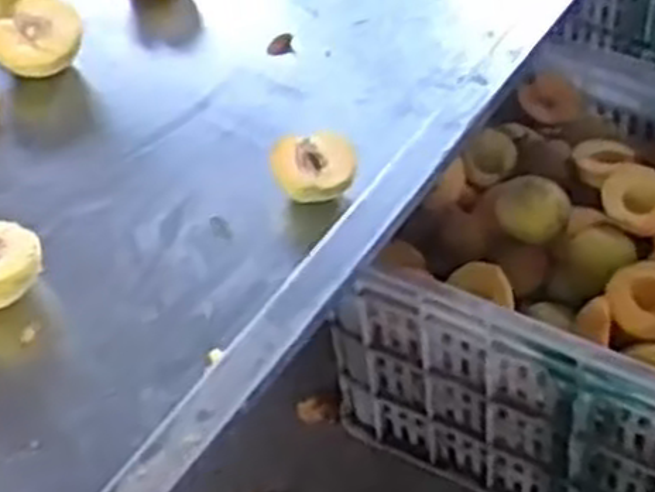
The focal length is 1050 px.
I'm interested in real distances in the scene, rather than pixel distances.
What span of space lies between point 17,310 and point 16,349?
0.090ft

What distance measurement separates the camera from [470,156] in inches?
38.03

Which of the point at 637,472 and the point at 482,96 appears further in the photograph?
the point at 637,472

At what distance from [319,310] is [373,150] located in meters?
0.168

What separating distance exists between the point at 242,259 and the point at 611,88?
1.652ft

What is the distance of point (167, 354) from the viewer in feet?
2.123

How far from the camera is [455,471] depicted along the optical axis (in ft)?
3.195

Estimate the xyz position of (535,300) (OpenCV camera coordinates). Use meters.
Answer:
(0.181, 0.047, 0.902)

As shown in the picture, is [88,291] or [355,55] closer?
[88,291]

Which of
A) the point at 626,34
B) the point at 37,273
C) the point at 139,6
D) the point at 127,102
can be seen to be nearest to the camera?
the point at 37,273

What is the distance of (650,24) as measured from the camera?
1.157m

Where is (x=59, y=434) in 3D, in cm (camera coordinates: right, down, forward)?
(-14.7, 10.6, 60.9)

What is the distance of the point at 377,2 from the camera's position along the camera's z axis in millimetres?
888

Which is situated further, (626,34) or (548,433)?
(626,34)

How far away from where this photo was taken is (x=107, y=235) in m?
0.702

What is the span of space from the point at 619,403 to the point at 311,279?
0.993 ft

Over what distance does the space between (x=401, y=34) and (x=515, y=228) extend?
187 mm

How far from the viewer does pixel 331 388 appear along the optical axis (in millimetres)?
1050

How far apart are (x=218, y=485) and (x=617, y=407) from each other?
0.399 m

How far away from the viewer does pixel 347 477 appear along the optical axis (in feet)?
3.235

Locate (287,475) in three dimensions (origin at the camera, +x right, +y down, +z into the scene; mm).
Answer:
(-37, 215, 993)

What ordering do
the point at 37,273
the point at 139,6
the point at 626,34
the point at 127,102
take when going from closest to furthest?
1. the point at 37,273
2. the point at 127,102
3. the point at 139,6
4. the point at 626,34

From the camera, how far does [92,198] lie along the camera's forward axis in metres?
0.723
